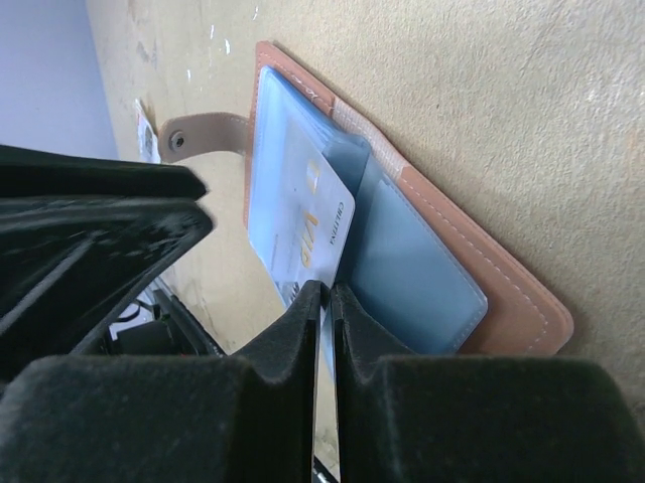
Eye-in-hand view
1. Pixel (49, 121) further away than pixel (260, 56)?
yep
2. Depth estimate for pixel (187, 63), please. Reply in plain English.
That's 25.9 centimetres.
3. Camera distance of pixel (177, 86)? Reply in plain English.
Roughly 28.8 centimetres.
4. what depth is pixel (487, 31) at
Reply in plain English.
Around 9.1 centimetres.
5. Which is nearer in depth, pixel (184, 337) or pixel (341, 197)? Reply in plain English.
Pixel (341, 197) is in front.
